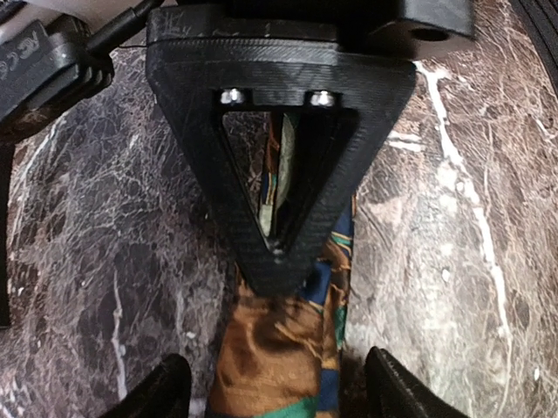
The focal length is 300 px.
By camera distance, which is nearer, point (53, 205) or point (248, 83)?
point (248, 83)

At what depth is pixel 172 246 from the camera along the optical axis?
0.412 ft

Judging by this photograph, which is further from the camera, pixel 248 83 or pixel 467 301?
pixel 467 301

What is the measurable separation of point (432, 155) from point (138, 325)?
153mm

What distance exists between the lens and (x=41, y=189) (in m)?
0.150

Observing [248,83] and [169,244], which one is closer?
[248,83]

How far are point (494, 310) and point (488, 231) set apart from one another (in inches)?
1.37

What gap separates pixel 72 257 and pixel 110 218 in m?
0.031

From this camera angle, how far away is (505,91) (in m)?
0.128

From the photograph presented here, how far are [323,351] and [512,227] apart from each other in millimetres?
102

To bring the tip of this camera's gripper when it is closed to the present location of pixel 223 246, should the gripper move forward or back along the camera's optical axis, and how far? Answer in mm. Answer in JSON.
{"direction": "forward", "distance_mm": 30}

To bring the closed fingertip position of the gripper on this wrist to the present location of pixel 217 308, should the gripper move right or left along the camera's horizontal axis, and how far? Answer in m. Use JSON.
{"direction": "left", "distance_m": 0.024}

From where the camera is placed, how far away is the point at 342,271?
0.104 metres

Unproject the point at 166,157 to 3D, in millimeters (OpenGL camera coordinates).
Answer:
(-52, 26, -141)

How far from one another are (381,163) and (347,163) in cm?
5.7

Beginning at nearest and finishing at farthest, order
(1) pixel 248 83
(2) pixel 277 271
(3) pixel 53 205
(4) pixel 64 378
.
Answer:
(1) pixel 248 83, (2) pixel 277 271, (4) pixel 64 378, (3) pixel 53 205

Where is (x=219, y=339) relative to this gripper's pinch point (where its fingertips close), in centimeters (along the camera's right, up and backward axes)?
(-2.3, 0.3, -1.8)

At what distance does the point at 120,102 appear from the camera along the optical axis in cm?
16.1

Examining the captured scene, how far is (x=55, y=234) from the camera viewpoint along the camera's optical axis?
0.138 metres

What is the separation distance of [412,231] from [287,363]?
0.236ft

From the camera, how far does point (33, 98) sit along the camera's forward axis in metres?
0.065

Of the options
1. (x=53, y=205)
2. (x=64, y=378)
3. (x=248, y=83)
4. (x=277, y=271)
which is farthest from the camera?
(x=53, y=205)

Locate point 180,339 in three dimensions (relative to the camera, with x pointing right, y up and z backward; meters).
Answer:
(-0.037, -0.053, -0.112)

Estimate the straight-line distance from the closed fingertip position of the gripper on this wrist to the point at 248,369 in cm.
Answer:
1.3

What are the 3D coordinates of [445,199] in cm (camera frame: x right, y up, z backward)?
(7.6, 0.4, -11.5)

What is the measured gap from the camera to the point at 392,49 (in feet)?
0.186

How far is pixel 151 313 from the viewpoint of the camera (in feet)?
0.384
